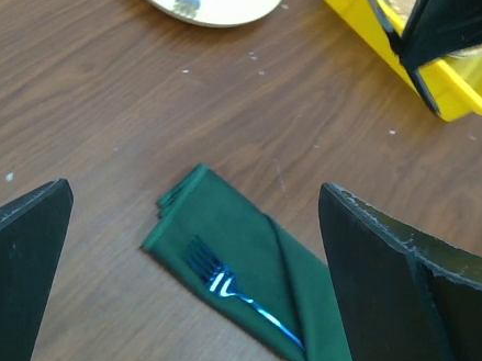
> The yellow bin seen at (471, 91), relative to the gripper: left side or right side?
right
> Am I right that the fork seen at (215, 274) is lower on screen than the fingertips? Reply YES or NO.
YES.
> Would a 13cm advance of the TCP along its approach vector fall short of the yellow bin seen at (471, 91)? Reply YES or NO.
YES.
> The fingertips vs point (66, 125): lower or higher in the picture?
Lower.
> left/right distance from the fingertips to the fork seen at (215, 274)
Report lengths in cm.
right 0.8
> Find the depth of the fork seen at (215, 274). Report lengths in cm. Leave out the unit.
35.2
